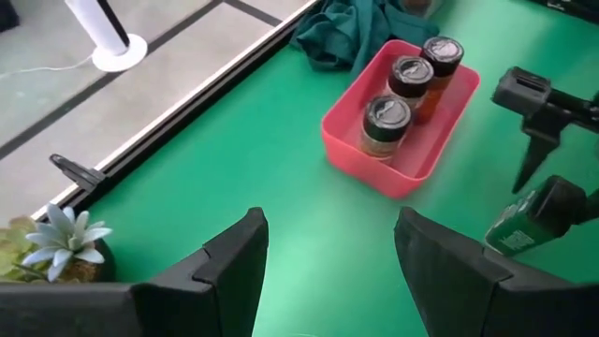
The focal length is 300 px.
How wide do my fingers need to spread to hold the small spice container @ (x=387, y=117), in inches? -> Probably around 1.6 in.
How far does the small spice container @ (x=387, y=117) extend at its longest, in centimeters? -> Looks like 6.3 cm.
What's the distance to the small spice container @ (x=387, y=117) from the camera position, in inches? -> Maybe 11.3 in.
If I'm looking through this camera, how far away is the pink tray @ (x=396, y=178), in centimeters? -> The camera is 31.3 cm from the pink tray @ (x=396, y=178).
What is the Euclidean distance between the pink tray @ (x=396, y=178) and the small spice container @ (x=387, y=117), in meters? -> I get 0.066 m.
